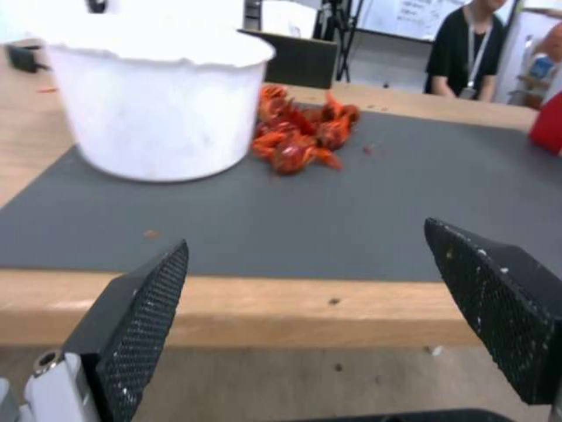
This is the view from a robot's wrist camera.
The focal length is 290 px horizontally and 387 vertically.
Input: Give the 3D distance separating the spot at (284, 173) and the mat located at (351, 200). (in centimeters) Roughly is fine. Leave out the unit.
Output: 8
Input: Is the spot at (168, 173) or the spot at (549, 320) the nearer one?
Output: spot at (549, 320)
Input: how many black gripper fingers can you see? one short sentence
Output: There are two black gripper fingers.
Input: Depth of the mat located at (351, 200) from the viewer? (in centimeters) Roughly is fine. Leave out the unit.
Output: 29
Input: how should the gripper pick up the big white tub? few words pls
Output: Pinch the rim, keep it upright
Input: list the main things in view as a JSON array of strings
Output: ["white tub", "red-orange crayfish-like items", "grey mat", "wooden table", "person in black shirt", "whiteboard", "gripper fingers"]
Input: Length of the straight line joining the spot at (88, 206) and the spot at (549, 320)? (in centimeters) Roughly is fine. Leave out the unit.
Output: 28
